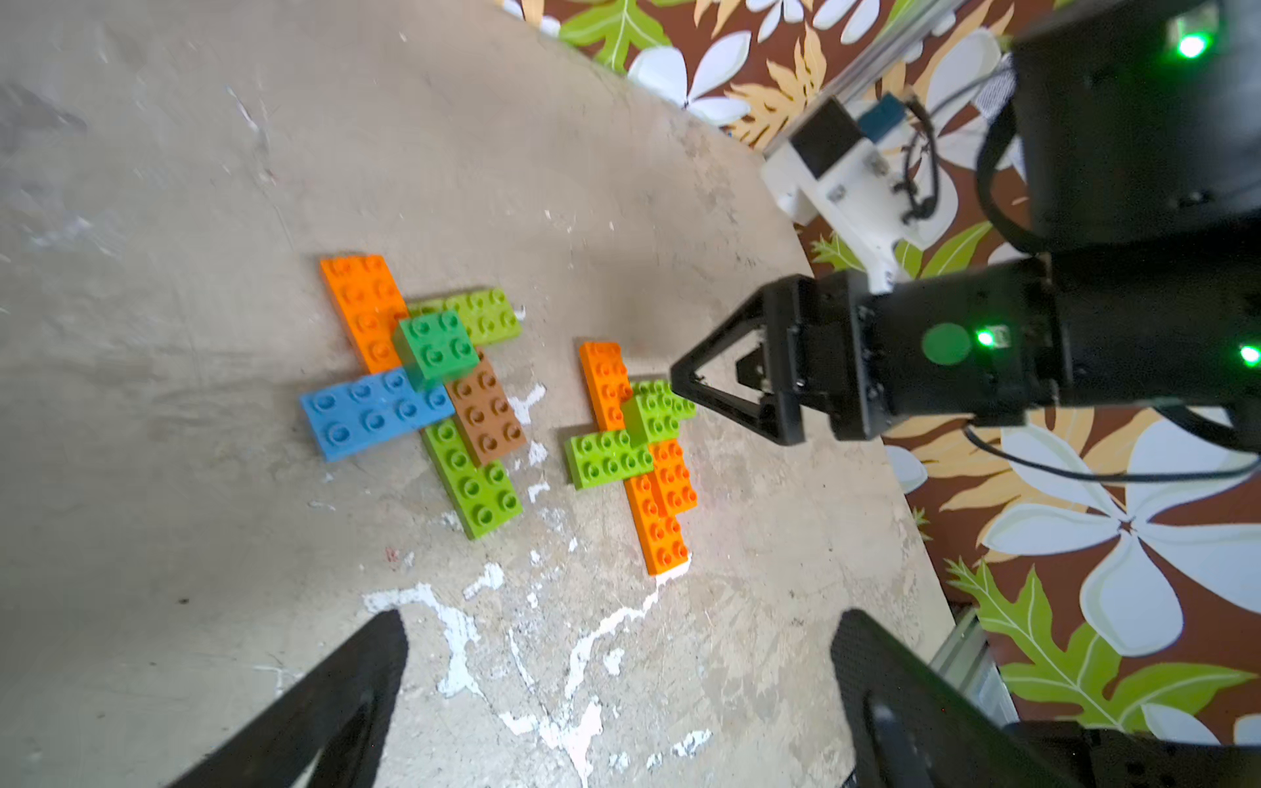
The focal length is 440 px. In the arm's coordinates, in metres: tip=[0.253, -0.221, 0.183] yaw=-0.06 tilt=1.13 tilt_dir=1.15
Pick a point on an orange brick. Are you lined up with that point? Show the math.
Orange brick: pixel (356, 277)
Spot straight below the gripper: (416, 655)
Gap right in the picture ≈ -0.075 m
Gap up in the picture ≈ 0.166 m
Picture right, in the arm's axes = (cos(yaw), sin(yaw)) = (cos(-0.06), sin(-0.06)) = (0.998, -0.060)
Picture up, in the arm's axes = (-sin(yaw), cos(yaw)) = (0.060, 0.998)
Move = gap right × picture right + gap up × picture up = -0.075 × (0.998, -0.060) + 0.166 × (0.060, 0.998) = (-0.065, 0.170) m
New position = tip + move = (0.253, -0.221) + (-0.065, 0.170) = (0.188, -0.051) m
Distance to move = √((-0.065)² + 0.170²) = 0.182 m
Lined up (within 0.02 m)? 0.182 ≥ 0.02, so no
